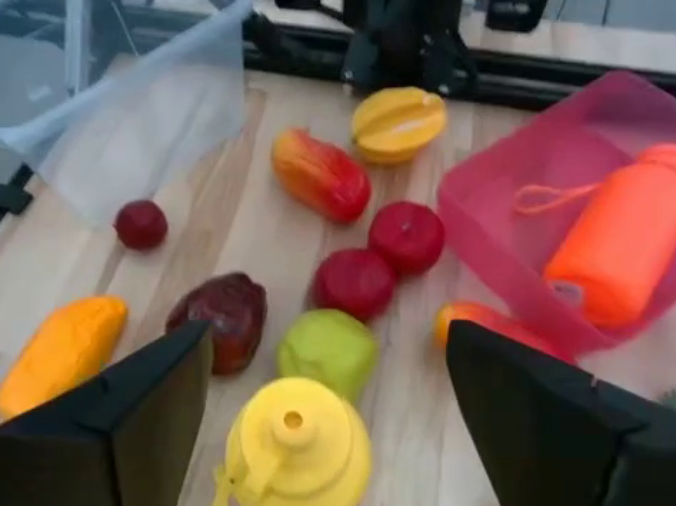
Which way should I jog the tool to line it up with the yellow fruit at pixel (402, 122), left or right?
Right.
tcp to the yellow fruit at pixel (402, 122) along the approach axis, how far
About 15.3 in.
